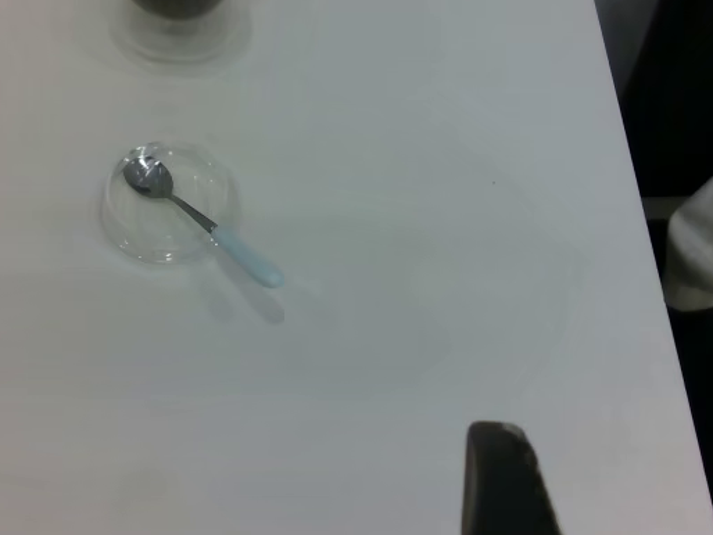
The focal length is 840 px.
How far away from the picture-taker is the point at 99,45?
1.922 feet

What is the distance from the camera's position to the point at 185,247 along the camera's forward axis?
0.517 meters

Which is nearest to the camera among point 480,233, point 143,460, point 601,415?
point 143,460

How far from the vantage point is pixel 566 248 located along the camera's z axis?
1.819ft

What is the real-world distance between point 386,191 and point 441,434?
166 millimetres

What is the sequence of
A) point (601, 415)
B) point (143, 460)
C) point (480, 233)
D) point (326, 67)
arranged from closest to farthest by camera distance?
point (143, 460) → point (601, 415) → point (480, 233) → point (326, 67)

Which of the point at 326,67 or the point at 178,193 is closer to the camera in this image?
the point at 178,193

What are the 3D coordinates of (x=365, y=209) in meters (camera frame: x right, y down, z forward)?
(0.006, -0.038, 0.548)

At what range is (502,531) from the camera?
94 millimetres

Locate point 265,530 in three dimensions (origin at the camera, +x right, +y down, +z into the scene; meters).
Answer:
(-0.047, 0.137, 0.443)

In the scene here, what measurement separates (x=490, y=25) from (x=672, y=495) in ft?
1.173

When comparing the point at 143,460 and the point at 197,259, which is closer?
the point at 143,460

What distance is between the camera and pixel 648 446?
49.5 centimetres

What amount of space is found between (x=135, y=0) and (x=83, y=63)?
59mm

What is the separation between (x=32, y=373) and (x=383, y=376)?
19.7cm

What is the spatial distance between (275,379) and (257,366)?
13mm

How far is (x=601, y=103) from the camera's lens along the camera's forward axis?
62.0 centimetres

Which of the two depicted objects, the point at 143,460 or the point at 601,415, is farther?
the point at 601,415

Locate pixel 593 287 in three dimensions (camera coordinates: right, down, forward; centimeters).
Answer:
(14.9, 1.3, 54.3)

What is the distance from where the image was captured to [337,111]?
58.5cm

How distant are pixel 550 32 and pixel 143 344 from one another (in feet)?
1.271

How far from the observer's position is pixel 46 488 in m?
0.437

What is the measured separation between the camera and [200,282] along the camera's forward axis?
0.507 metres
